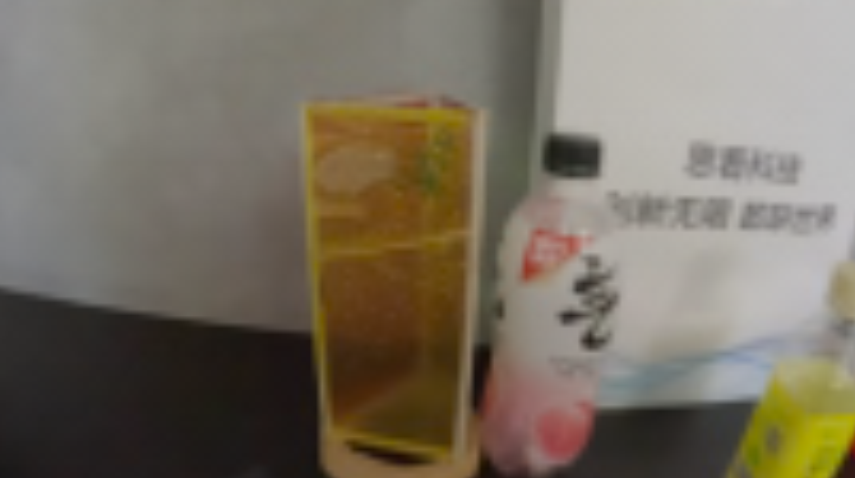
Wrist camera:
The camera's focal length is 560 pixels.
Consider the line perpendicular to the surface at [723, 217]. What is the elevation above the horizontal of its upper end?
~3 deg
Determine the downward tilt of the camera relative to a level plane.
~22 deg
